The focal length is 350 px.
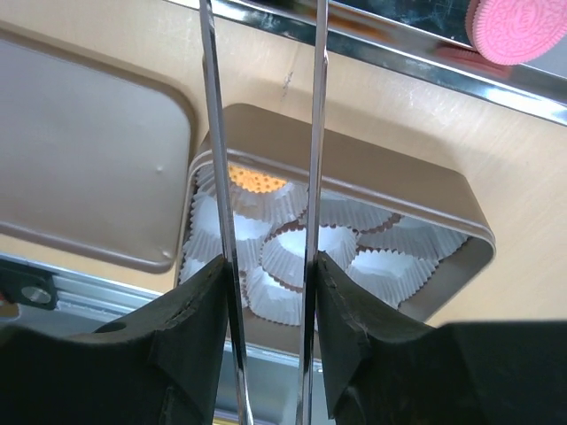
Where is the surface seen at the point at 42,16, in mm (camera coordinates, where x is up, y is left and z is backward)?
(109, 133, -190)

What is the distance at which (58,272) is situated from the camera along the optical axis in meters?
0.359

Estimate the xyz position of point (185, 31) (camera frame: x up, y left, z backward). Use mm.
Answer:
(100, 54, -189)

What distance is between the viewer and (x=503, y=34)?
0.551 ft

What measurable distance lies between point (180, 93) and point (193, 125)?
0.021m

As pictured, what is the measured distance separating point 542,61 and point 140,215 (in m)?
0.287

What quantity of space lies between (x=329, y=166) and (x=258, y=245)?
0.333 feet

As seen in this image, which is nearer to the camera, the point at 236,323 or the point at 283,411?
the point at 236,323

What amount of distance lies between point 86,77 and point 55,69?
0.018 m

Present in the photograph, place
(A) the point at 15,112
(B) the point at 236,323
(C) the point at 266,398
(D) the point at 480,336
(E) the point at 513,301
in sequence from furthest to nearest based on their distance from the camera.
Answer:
(C) the point at 266,398, (E) the point at 513,301, (A) the point at 15,112, (B) the point at 236,323, (D) the point at 480,336

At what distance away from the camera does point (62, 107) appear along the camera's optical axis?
0.739 feet

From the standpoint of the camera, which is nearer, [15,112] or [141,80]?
[141,80]

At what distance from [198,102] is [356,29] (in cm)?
10.1

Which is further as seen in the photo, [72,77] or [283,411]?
[283,411]

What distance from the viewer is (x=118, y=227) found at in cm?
30.0

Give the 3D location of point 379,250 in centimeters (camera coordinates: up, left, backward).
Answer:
(-2.4, -6.6, -24.5)

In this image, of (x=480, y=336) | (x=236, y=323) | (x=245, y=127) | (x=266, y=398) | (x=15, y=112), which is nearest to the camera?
(x=480, y=336)

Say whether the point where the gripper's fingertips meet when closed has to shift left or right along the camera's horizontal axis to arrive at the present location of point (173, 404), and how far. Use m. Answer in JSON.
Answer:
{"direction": "left", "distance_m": 0.017}

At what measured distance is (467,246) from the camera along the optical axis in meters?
0.230

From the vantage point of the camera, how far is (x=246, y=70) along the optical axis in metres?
0.200

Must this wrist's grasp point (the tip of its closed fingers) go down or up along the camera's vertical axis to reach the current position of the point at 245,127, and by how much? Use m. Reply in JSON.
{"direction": "up", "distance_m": 0.069}

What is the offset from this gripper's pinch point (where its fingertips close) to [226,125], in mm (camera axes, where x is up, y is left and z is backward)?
(69, 27, -43)

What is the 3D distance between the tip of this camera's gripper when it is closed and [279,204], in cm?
9.8

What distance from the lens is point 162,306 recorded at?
8.8cm

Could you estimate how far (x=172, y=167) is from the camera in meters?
0.250

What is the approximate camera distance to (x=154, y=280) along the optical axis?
0.350 meters

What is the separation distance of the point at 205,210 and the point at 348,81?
12.7 centimetres
